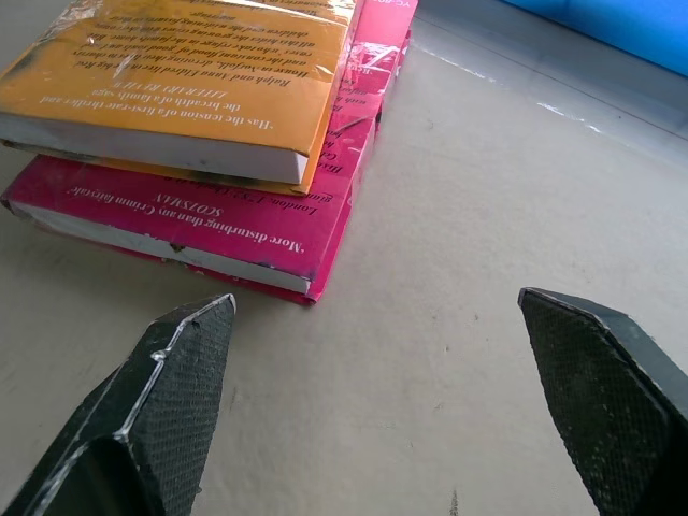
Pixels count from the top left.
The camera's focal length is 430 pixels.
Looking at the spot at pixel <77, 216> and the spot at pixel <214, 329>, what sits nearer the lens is the spot at pixel <214, 329>.
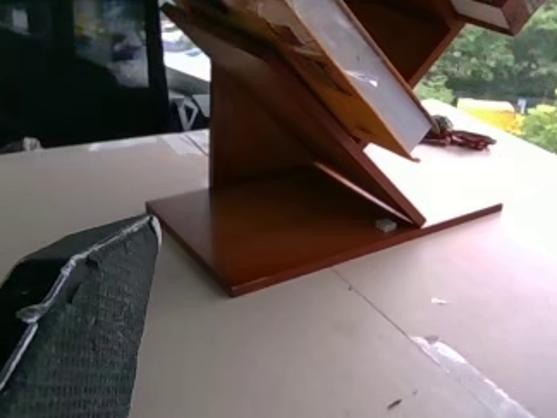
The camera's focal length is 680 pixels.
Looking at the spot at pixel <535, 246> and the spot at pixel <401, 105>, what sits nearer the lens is the spot at pixel <401, 105>.
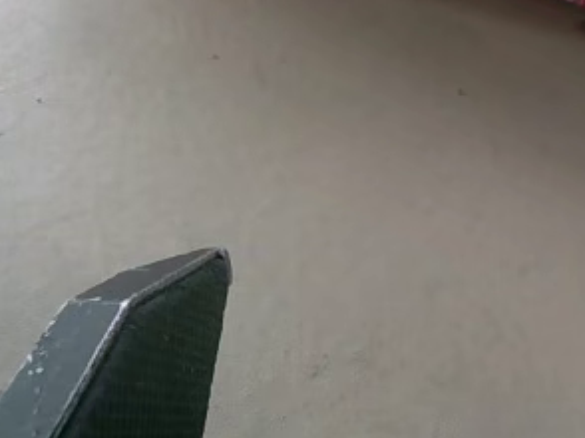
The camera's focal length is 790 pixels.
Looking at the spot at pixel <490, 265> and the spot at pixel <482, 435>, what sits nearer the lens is the spot at pixel <482, 435>.
